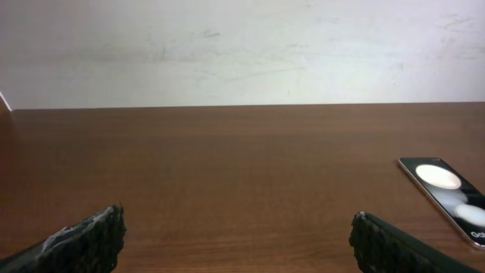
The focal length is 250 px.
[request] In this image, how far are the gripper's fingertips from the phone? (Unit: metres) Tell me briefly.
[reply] Right now, the phone is 0.391 m from the gripper tips.
